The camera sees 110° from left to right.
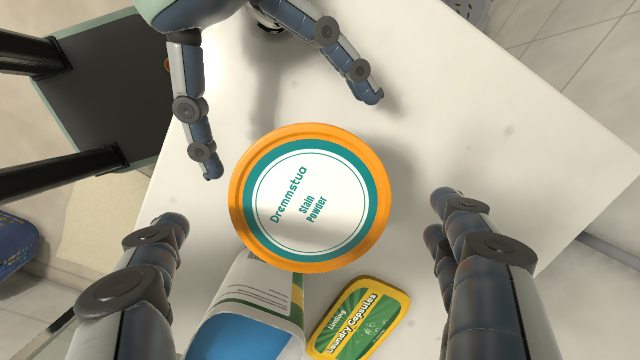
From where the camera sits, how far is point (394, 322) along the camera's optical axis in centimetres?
35.2

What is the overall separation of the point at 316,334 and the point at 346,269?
0.405 ft

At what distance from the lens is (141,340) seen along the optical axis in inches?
2.10

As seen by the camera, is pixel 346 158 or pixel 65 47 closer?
pixel 346 158

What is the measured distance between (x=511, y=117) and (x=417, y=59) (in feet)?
0.443

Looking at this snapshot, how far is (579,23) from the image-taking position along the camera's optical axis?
0.536 meters

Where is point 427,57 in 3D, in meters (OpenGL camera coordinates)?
(0.115, 0.131, -0.241)

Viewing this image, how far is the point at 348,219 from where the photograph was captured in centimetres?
15.6

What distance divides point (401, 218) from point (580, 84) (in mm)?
528

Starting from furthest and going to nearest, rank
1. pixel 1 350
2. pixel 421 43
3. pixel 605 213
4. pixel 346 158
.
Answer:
pixel 1 350 → pixel 605 213 → pixel 421 43 → pixel 346 158

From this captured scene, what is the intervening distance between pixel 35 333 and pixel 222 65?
178.9cm

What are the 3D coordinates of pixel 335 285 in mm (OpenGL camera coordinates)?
(23, -157, -334)

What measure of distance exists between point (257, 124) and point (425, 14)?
0.209 meters

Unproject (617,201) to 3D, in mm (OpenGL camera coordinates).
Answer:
(450, -33, -340)

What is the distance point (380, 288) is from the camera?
327mm

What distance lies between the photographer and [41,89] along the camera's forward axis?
30.06 inches

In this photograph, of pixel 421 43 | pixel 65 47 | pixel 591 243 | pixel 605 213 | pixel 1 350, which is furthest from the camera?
pixel 1 350

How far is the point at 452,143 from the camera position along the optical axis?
10.69 inches

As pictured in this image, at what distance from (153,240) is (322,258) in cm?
10.6

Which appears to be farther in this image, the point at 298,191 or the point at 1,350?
the point at 1,350

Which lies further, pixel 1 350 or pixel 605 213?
pixel 1 350

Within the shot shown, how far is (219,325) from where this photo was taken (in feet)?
0.825

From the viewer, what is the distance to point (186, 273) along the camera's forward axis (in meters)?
0.317
